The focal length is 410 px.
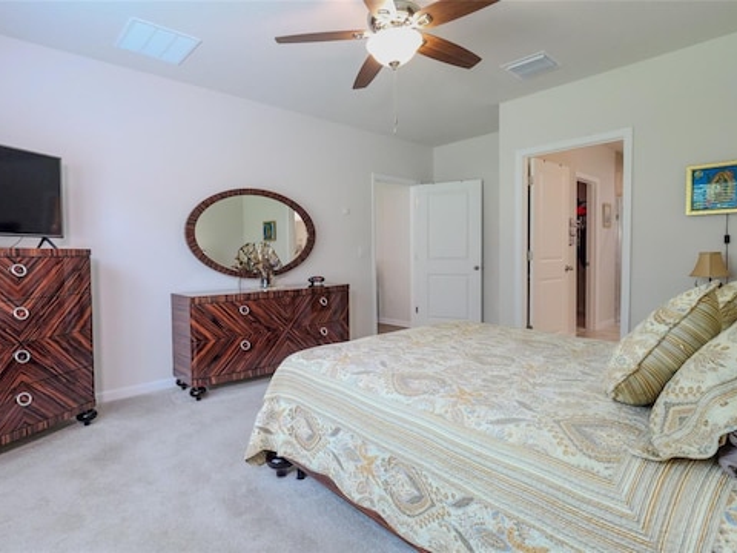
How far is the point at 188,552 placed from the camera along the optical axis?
145cm

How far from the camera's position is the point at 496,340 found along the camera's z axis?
2238 mm

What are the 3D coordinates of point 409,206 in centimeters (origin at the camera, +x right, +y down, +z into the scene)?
(55, -100, 604)

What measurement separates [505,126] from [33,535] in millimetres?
4475

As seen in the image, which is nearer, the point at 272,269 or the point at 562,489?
the point at 562,489

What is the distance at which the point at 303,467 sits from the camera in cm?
176

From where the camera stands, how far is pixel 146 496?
69.4 inches

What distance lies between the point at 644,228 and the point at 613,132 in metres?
0.80

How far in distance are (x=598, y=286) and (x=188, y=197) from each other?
17.3 feet

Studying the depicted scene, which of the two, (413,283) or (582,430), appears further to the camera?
(413,283)

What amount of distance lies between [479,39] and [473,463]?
2720 mm

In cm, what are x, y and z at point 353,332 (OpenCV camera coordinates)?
(-19, 66, 486)

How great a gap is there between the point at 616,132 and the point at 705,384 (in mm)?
3148

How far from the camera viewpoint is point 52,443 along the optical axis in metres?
2.21

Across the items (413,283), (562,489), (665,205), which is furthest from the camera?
(413,283)

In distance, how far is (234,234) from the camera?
3699mm

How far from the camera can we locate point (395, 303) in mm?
6296

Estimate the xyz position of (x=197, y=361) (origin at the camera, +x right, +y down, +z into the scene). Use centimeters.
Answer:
(-130, 64, 300)

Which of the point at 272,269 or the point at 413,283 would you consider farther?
the point at 413,283

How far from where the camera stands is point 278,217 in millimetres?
4020

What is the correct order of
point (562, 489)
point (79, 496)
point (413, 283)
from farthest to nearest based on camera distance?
point (413, 283)
point (79, 496)
point (562, 489)

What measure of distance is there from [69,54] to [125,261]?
4.94 ft

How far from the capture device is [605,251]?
6.05m
